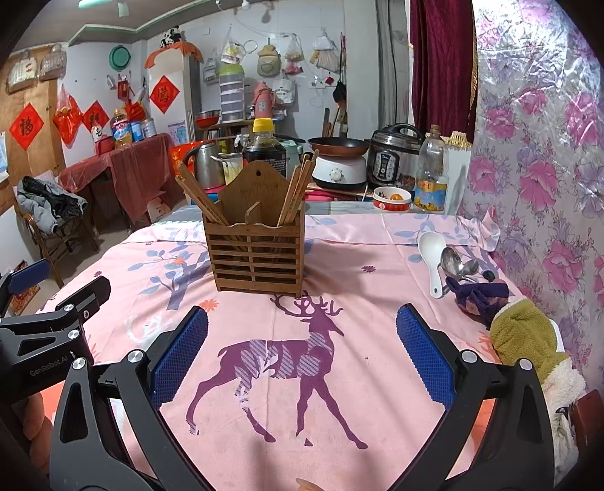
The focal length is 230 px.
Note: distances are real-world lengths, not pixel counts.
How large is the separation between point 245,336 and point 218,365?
2.22 inches

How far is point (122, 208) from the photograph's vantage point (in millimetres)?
1375

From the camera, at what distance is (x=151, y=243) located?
0.52 m

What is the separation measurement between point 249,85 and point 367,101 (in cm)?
122.1

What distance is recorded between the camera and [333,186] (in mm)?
889

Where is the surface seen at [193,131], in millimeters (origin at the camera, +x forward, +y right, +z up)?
(2099, -1165, 1180)

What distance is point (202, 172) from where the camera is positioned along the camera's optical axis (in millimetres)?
1004

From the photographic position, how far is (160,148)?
1711 mm

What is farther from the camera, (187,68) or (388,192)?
(187,68)

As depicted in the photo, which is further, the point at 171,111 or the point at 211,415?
the point at 171,111

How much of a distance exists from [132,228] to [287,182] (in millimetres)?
1933

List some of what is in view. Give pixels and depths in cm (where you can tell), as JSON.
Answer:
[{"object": "shiny wall cover", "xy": [535, 76]}, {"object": "pink cloth", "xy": [377, 340], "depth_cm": 26.3}, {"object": "wooden holder", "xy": [260, 253], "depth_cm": 33.2}]

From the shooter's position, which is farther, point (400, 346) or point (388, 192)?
point (388, 192)

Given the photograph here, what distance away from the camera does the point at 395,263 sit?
0.42 metres

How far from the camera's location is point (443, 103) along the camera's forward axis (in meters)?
0.67

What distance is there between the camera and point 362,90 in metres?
1.81

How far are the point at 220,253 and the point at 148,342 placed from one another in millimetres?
176

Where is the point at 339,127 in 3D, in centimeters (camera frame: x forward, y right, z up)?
(211.6, 36.9, 113.6)
